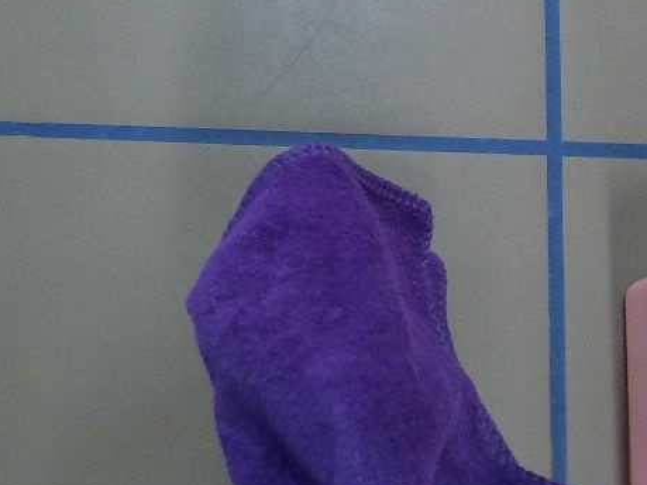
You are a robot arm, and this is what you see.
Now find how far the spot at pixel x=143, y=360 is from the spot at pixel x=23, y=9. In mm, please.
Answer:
248 millimetres.
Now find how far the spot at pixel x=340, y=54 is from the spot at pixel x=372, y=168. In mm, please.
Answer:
80 millimetres.
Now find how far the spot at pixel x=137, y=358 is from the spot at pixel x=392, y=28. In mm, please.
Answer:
269 millimetres.
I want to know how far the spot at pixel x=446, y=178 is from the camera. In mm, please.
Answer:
420 millimetres.
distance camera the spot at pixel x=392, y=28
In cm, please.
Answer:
43.3 centimetres.
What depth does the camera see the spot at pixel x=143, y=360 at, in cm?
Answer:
40.0 centimetres.
